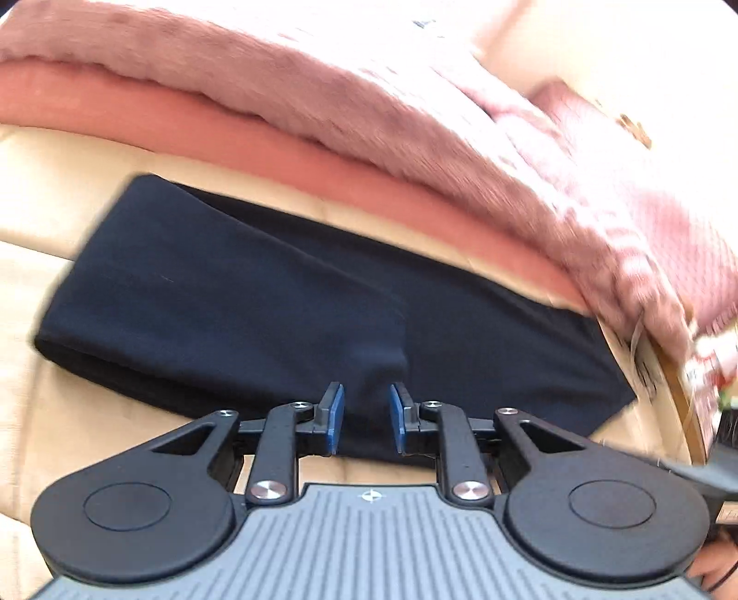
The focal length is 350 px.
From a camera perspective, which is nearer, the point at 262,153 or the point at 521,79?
the point at 262,153

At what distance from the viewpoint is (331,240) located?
0.292m

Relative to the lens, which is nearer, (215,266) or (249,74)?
(215,266)

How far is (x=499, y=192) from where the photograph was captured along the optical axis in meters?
0.468

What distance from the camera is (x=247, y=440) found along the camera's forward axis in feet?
0.294

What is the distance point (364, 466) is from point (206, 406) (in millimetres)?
101

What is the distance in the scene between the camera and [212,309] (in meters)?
0.197

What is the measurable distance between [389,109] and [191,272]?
293 mm

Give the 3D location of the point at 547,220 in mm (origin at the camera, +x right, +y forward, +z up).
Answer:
(314, 542, 157)

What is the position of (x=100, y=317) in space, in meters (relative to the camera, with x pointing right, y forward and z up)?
(-0.152, 0.151, -0.004)

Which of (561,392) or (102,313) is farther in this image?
(561,392)

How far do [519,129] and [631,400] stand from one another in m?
1.047

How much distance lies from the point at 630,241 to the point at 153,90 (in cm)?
88.8

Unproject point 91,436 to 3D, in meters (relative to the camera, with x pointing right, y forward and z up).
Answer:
(-0.141, 0.124, -0.064)

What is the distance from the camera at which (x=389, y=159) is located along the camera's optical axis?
0.385m

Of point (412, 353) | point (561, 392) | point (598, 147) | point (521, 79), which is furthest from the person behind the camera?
point (521, 79)

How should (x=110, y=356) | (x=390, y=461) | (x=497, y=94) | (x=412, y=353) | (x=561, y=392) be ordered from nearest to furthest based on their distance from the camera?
(x=110, y=356) → (x=390, y=461) → (x=412, y=353) → (x=561, y=392) → (x=497, y=94)

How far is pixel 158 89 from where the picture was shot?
25.5 cm

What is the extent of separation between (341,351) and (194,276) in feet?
0.359

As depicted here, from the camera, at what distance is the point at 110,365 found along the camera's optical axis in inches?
5.84

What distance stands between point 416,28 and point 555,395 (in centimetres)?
224.8

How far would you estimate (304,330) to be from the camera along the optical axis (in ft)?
0.736

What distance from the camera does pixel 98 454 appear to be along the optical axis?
121mm
